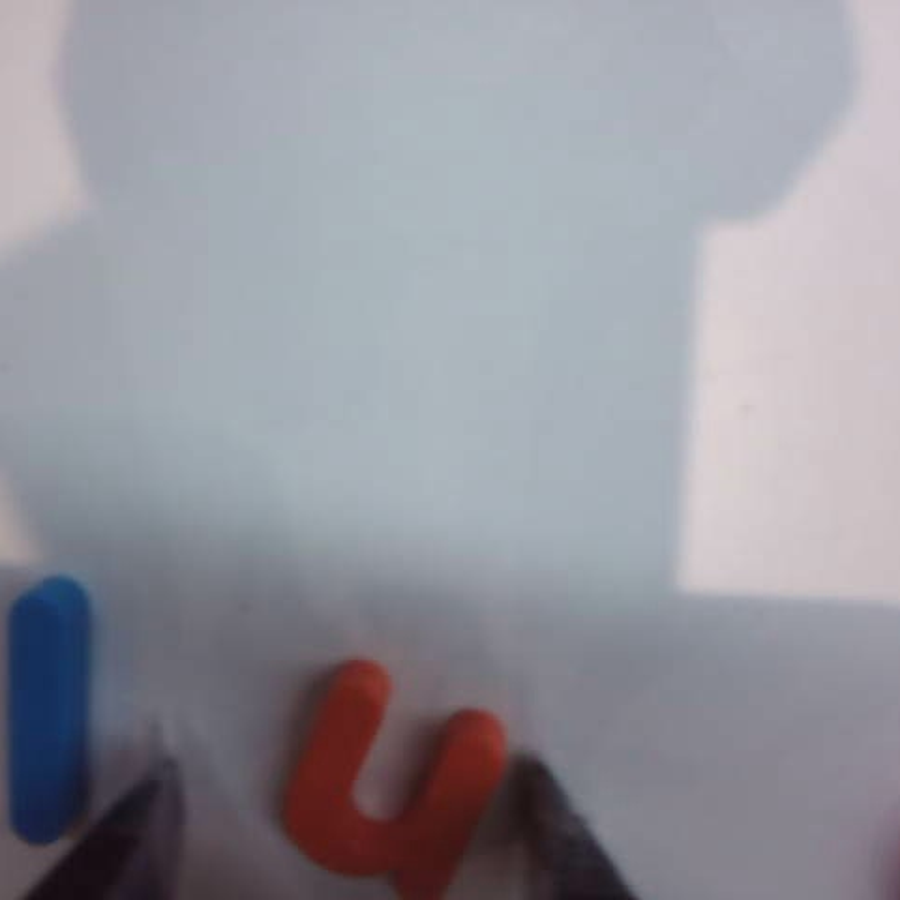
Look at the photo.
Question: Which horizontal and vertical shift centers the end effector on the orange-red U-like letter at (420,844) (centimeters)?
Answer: Adjust 0.8 centimeters right and 0.7 centimeters down.

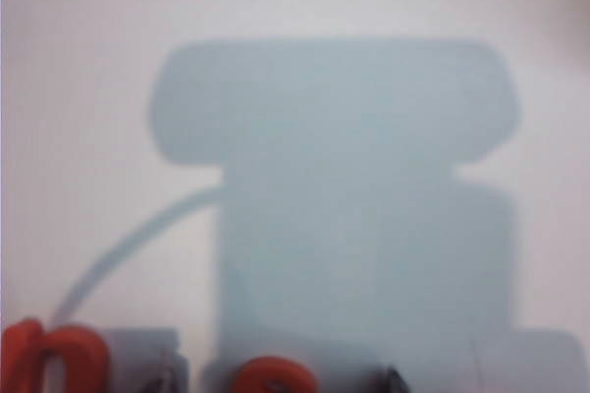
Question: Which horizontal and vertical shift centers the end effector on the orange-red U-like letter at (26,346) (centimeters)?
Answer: Adjust 5.6 centimeters left and 0.4 centimeters up.

